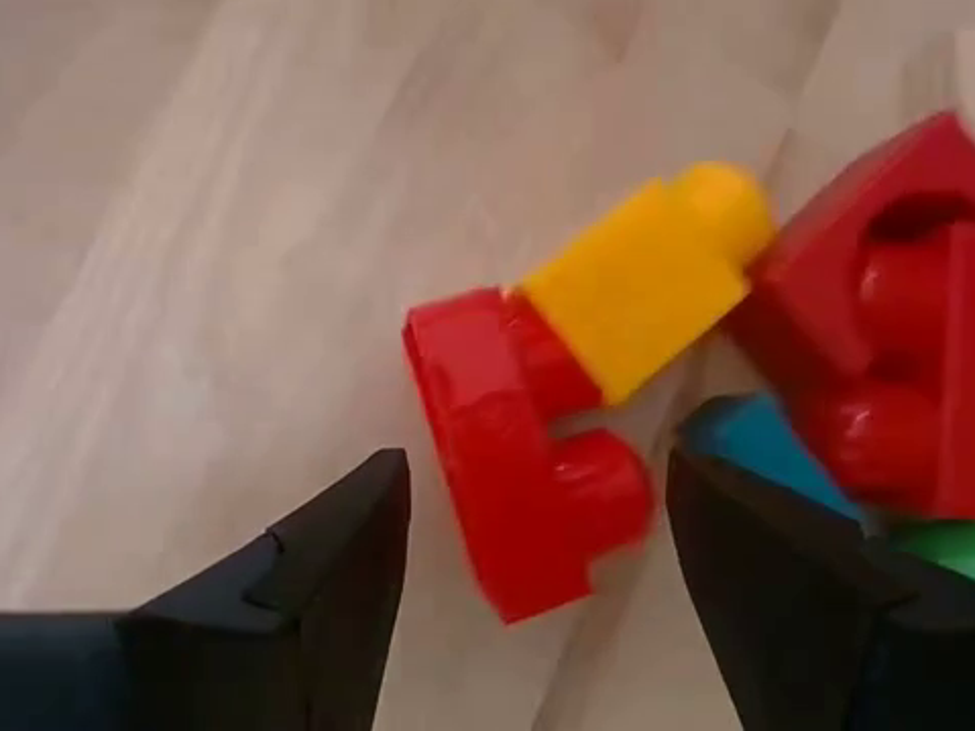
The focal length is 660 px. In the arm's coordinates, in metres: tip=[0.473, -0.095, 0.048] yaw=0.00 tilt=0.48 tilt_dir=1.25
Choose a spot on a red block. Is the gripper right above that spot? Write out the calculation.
Red block: pixel (518, 477)
Where the gripper would land: (507, 479)
Error right in the image ≈ 0.002 m
Error up in the image ≈ 0.001 m
Image right, in the arm's axes = (cos(yaw), sin(yaw)) = (cos(0.00), sin(0.00)) = (1.000, 0.000)
Image up, in the arm's axes = (-sin(yaw), cos(yaw)) = (0.000, 1.000)
Move = error right · image right + error up · image up = 0.002 · (1.000, 0.000) + 0.001 · (0.000, 1.000) = (0.002, 0.001) m
New position = tip + move = (0.473, -0.095) + (0.002, 0.001) = (0.475, -0.094) m
Length of the move = √(0.002² + 0.001²) = 0.002 m
Lined up (within 0.02 m)? 0.002 < 0.02, so yes
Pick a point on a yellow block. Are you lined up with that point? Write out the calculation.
Yellow block: pixel (640, 273)
Where the gripper would land: (507, 479)
Error right in the image ≈ 0.027 m
Error up in the image ≈ 0.042 m
Image right, in the arm's axes = (cos(yaw), sin(yaw)) = (cos(0.00), sin(0.00)) = (1.000, 0.000)
Image up, in the arm's axes = (-sin(yaw), cos(yaw)) = (0.000, 1.000)
Move = error right · image right + error up · image up = 0.027 · (1.000, 0.000) + 0.042 · (0.000, 1.000) = (0.027, 0.042) m
New position = tip + move = (0.473, -0.095) + (0.027, 0.042) = (0.500, -0.053) m
Length of the move = √(0.027² + 0.042²) = 0.050 m
Lined up (within 0.02 m)? 0.050 ≥ 0.02, so no
